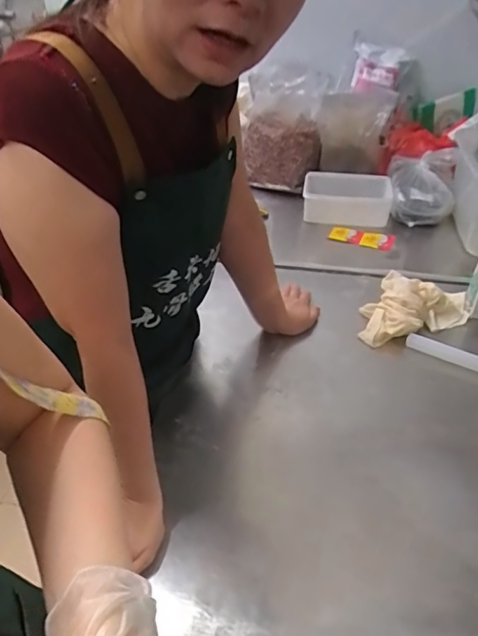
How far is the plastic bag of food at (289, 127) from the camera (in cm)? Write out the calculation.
Endpoints: (288, 62), (274, 190)
Physical size ≈ 35.6 cm
Size in the image = √((288 − 274)² + (190 − 62)²) = 129 px
Focal length ≈ 500 px
Distance = focal length × physical size / size in the image = 500 × 35.6 / 129 = 138.0 cm
